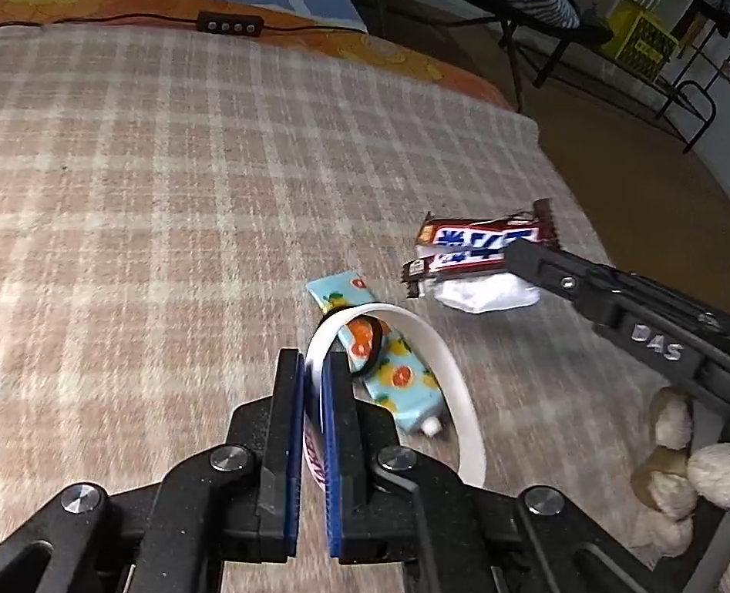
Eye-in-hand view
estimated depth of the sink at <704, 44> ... Not found.
black remote visible ... Yes.
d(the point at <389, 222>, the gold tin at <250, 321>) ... Gold tin not found.
